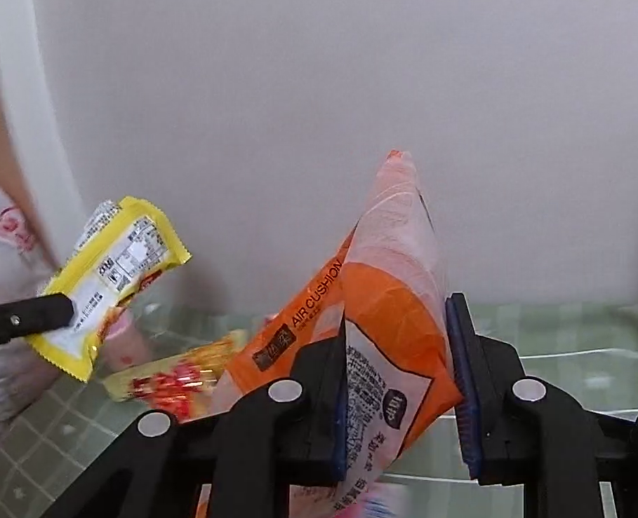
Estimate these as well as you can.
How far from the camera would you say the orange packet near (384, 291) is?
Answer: 96 mm
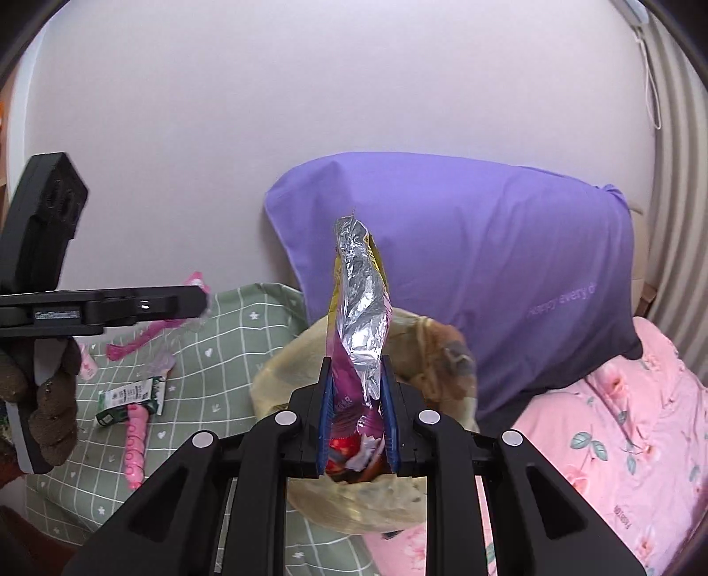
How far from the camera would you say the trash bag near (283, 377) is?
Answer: 286 mm
